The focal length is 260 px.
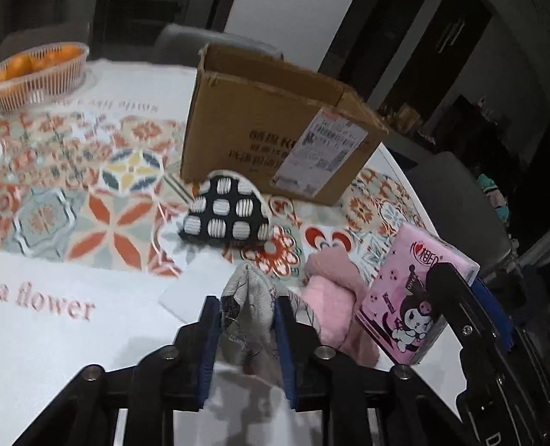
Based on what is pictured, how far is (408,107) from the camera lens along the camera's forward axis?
6.974ft

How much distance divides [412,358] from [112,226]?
28.9 centimetres

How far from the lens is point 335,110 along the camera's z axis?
264mm

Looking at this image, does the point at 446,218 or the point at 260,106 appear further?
the point at 446,218

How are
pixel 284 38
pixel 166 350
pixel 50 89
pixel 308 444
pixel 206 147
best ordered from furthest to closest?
pixel 284 38, pixel 50 89, pixel 206 147, pixel 308 444, pixel 166 350

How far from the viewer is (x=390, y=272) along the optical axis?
0.467 ft

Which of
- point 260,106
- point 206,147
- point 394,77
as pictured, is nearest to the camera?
point 260,106

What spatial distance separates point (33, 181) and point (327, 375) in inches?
14.64

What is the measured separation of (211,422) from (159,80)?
2.034 ft

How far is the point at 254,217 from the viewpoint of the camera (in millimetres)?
258

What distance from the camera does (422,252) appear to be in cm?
12.2

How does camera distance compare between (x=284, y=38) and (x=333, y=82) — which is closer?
(x=333, y=82)

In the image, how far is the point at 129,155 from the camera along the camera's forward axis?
0.313 m

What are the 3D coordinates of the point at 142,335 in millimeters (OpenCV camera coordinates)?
(-113, 97, 190)

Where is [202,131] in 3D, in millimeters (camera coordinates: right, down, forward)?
(-75, -99, 263)

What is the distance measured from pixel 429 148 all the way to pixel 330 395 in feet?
9.583

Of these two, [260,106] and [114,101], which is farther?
[114,101]

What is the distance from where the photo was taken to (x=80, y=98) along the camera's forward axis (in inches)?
14.20

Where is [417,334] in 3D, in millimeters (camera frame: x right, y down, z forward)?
(80, 59, 119)

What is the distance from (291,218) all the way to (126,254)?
0.211m

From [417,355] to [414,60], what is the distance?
2.782m

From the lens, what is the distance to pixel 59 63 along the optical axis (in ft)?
1.072

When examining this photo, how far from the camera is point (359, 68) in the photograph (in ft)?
9.110
